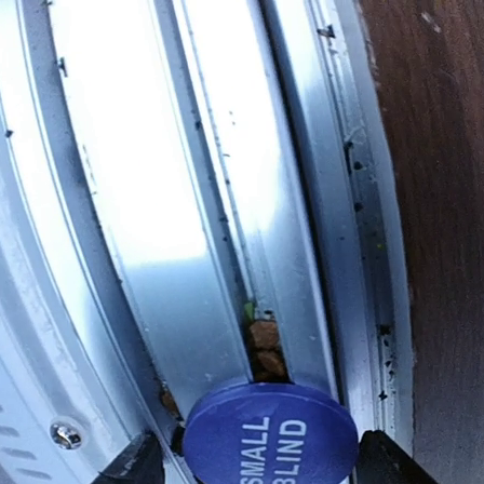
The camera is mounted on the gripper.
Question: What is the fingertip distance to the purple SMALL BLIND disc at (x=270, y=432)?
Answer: It measures 1.9 cm.

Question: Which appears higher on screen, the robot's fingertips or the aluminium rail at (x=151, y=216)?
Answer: In the camera image, the aluminium rail at (x=151, y=216) appears higher than the robot's fingertips.

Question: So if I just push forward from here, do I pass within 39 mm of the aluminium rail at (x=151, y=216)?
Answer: No.

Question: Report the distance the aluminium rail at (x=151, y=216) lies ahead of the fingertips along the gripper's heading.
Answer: Still 0.5 cm.

